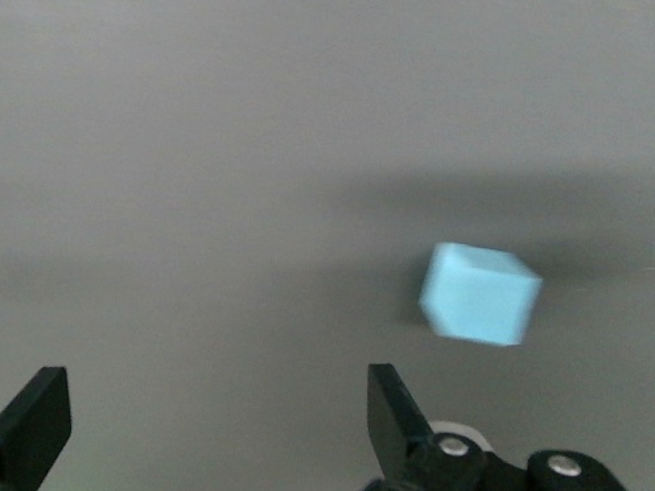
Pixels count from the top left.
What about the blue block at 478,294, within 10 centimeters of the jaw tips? no
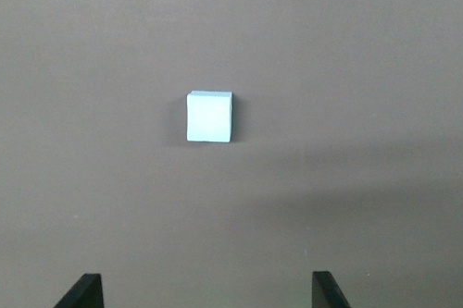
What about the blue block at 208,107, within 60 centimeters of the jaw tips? yes
